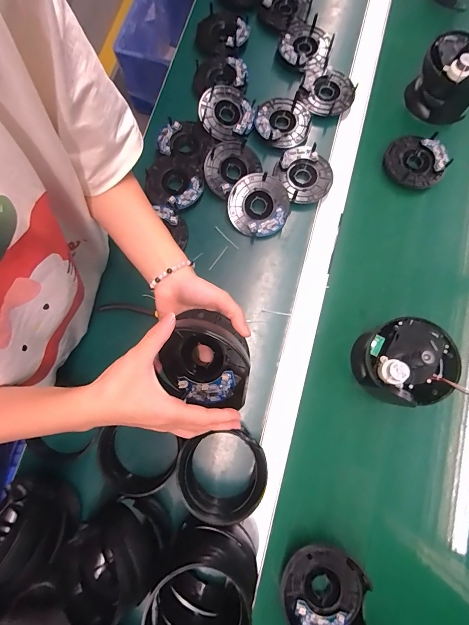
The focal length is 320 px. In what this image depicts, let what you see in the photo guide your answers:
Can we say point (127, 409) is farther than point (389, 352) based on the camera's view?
No

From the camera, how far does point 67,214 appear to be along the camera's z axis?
34.4cm

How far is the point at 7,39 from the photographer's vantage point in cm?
17.3

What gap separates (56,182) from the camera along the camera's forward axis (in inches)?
11.23

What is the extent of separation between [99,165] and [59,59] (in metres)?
0.100

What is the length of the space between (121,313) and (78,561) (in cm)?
34.8

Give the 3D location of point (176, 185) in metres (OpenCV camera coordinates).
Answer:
(-0.106, -0.228, 0.567)

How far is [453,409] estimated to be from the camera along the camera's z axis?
0.508 meters

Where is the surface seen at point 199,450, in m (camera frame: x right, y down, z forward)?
(-0.055, 0.213, 0.493)

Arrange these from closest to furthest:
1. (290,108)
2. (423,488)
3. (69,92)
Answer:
1. (69,92)
2. (423,488)
3. (290,108)

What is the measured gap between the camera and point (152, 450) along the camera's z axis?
0.585 metres

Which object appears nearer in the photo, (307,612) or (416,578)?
(307,612)

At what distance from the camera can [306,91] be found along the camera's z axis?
0.603 metres

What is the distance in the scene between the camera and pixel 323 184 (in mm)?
567

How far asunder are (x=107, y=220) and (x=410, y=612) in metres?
1.021

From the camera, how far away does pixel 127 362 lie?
26.8 centimetres

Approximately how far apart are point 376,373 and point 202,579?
14.61 inches

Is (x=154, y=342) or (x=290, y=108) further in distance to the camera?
(x=290, y=108)

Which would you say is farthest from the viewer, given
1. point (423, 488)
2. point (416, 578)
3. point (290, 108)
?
point (416, 578)

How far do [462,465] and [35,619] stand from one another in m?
0.626

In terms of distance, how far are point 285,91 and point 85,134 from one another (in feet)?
1.755

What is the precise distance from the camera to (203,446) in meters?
0.491

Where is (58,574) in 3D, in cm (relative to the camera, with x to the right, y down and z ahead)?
(-23.5, 34.8, 41.4)
